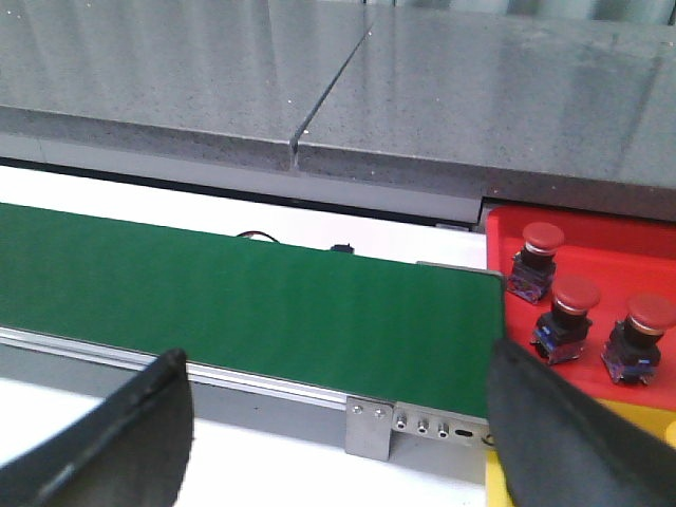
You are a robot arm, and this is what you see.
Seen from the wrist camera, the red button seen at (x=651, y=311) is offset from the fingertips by 10 inches to the right.
